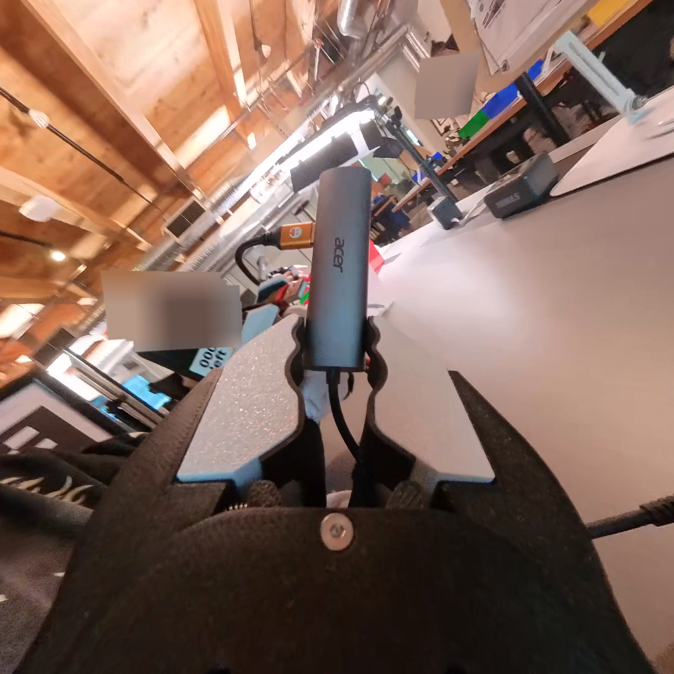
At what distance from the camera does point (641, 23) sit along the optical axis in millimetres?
1076

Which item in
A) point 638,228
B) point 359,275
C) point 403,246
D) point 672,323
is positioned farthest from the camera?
point 403,246

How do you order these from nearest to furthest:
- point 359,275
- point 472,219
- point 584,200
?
point 359,275, point 584,200, point 472,219

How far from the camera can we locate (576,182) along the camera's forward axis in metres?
0.344

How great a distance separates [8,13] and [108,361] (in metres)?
4.332

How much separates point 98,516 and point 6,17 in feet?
11.607

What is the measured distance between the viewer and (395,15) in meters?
4.537

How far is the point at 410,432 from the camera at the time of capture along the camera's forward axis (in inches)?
2.86

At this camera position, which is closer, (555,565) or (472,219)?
(555,565)

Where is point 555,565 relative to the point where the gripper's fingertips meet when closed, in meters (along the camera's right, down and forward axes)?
(0.038, 0.048, -0.095)

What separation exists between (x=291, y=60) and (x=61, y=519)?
19.590 feet

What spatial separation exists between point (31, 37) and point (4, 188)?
1.101 metres

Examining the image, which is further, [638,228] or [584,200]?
[584,200]

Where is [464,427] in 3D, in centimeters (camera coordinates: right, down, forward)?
(3.3, 2.4, 7.4)

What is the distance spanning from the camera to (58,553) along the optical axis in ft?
0.895

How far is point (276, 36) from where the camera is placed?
3.847 meters

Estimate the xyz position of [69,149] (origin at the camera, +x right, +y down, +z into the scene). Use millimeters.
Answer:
(-2696, -1889, 2852)

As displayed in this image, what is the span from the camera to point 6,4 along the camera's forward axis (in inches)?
72.03

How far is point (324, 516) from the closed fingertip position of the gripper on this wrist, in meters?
0.101

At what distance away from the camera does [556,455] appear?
0.490 feet

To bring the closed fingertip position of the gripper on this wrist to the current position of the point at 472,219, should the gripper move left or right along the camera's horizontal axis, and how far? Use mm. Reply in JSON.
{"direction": "right", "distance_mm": 271}

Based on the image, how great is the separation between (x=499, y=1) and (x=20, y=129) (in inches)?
150.15

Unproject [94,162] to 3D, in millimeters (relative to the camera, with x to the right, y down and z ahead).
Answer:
(-2729, -1962, 3184)

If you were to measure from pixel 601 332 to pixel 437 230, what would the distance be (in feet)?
2.001

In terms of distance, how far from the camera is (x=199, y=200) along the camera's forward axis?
4.352 meters

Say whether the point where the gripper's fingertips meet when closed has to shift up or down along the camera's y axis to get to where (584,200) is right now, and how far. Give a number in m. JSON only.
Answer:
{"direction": "up", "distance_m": 0.142}

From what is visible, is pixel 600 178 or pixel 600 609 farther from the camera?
pixel 600 178
